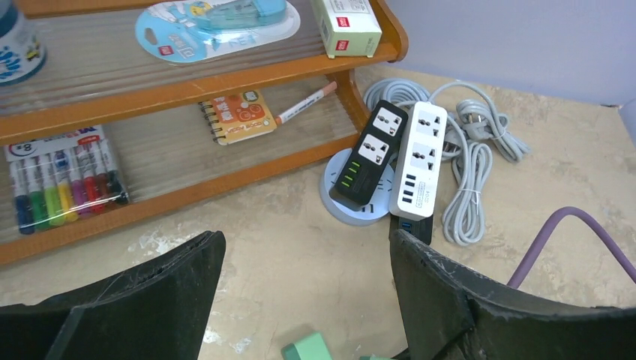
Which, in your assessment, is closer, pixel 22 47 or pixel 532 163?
pixel 22 47

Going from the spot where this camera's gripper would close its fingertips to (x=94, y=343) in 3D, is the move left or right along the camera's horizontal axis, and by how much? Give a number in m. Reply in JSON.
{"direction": "left", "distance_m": 0.038}

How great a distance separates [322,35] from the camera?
0.350m

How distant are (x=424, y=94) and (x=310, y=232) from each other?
29.7cm

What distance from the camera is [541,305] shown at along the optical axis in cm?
6.5

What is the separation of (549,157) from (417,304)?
2.085ft

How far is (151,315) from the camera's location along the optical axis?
8.4cm

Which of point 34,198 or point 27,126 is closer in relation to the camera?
point 27,126

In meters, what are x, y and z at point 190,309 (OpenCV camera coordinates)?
(-0.045, 0.043, 0.109)

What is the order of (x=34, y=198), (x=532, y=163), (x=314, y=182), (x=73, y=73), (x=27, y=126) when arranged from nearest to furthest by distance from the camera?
1. (x=27, y=126)
2. (x=73, y=73)
3. (x=34, y=198)
4. (x=314, y=182)
5. (x=532, y=163)

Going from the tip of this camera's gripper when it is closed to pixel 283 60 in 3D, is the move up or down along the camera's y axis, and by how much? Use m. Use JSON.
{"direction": "up", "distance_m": 0.152}

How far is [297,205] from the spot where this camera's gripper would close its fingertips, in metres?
0.295

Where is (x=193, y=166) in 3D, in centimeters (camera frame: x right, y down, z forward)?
(-17.0, -2.2, 42.3)

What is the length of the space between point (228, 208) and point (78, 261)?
0.170 m

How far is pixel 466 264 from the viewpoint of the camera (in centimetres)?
46.7

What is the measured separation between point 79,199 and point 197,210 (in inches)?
4.85

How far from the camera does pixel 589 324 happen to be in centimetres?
4.2

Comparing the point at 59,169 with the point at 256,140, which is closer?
the point at 59,169

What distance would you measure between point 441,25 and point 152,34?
1.400 ft

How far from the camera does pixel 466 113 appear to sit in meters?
0.492

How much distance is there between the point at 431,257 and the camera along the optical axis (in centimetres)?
10.4

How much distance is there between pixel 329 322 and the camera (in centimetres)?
39.0

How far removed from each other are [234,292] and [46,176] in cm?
24.2

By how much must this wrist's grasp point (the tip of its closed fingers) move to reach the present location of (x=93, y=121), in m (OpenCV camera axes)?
(-0.179, -0.075, 0.112)

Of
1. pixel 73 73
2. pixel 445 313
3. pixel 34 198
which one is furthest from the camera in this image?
pixel 34 198

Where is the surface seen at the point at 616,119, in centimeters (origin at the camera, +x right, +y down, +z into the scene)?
(64.6, -13.9, 70.0)

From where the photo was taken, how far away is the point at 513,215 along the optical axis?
52.4cm
